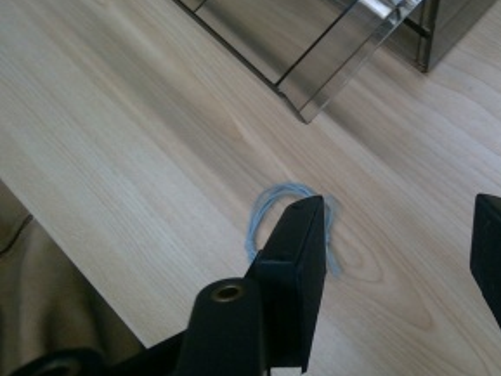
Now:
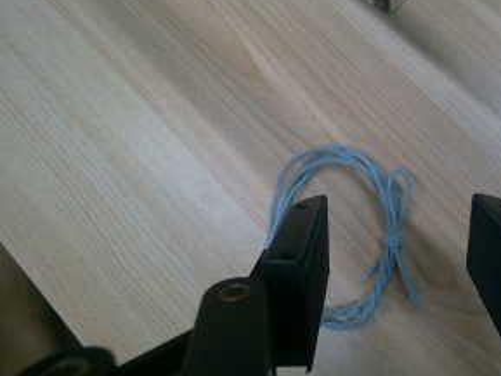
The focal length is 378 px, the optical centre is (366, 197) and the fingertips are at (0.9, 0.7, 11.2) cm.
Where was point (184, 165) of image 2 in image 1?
[192, 195]
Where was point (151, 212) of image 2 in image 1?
[170, 227]
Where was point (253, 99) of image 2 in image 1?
[239, 155]
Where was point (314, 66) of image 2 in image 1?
[277, 135]
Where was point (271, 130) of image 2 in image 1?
[249, 174]
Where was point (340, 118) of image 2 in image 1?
[293, 166]
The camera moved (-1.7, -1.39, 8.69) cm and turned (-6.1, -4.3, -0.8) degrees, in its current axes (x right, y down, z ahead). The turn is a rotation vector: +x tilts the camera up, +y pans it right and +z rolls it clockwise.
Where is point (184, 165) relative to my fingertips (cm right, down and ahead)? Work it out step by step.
Match in image 1: (192, 195)
Lens distortion: small
With the camera's turn undone = (192, 195) rotated by (6.1, 4.3, 0.8) degrees = (225, 153)
Parallax in x = 225 - 184 = 41 px
Pixels from centre = 225 - 366 = -141 px
Depth = (focal length * move right - pixels from centre * move ahead) / parallax = (378 * (-1.7) - (-141) * 8.69) / 41 = (-642.6 - (-1225.29)) / 41 = 582.69 / 41 = 14.2 cm
Right of the camera = (x - centre x) * depth / focal length = (184 - 366) * 14.2 / 378 = -6.8 cm
Down from the camera = (y - centre y) * depth / focal length = (165 - 197) * 14.2 / 378 = -1.2 cm
From the fingertips = (right, down, depth) - fingertips = (-6.8, -1.2, 14.2) - (0.9, 0.7, 11.2) = (-7.7, -1.9, 3.0) cm
Between the fingers? no
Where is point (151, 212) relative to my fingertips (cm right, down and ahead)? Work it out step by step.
Match in image 1: (170, 227)
Lens distortion: small
With the camera's turn undone = (170, 227) rotated by (6.1, 4.3, 0.8) degrees = (205, 184)
Parallax in x = 205 - 151 = 54 px
Pixels from centre = 205 - 366 = -161 px
Depth = (focal length * move right - pixels from centre * move ahead) / parallax = (378 * (-1.7) - (-161) * 8.69) / 54 = (-642.6 - (-1399.09)) / 54 = 756.49 / 54 = 14.0 cm
Right of the camera = (x - centre x) * depth / focal length = (151 - 366) * 14.0 / 378 = -8.0 cm
Down from the camera = (y - centre y) * depth / focal length = (212 - 197) * 14.0 / 378 = 0.6 cm
From the fingertips = (right, down, depth) - fingertips = (-8.0, 0.6, 14.0) - (0.9, 0.7, 11.2) = (-8.9, -0.1, 2.8) cm
Between the fingers? no
